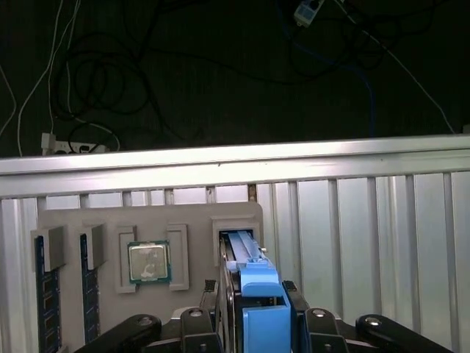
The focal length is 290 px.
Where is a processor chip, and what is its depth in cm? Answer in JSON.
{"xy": [148, 262], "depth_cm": 25.5}
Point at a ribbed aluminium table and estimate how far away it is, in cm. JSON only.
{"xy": [367, 221], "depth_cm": 28.8}
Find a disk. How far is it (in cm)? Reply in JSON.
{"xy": [258, 290], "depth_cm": 12.5}
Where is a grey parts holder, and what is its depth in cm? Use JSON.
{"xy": [103, 221], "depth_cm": 26.4}
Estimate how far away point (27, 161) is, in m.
0.269
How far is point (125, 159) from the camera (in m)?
0.274
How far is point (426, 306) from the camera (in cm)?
29.1
